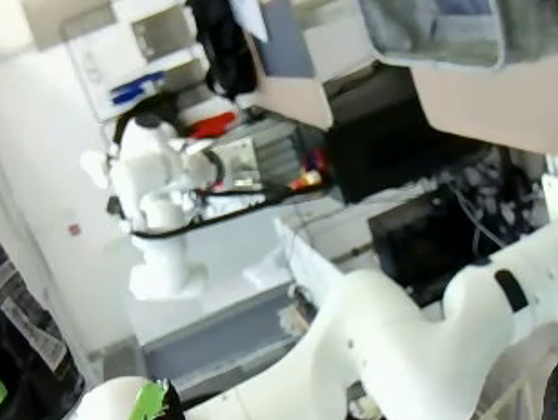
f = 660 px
nearer to lens (pixel (428, 253) / pixel (82, 293)): Pixel (428, 253).
measured depth of pixel (546, 93): 0.63 m.
pixel (284, 91) z-depth: 2.13 m.
range to pixel (391, 199): 3.07 m.
pixel (117, 39) depth from viewpoint: 5.90 m.
estimated depth of pixel (329, 51): 1.84 m.
distance pixel (329, 51) to pixel (391, 199): 1.35 m.
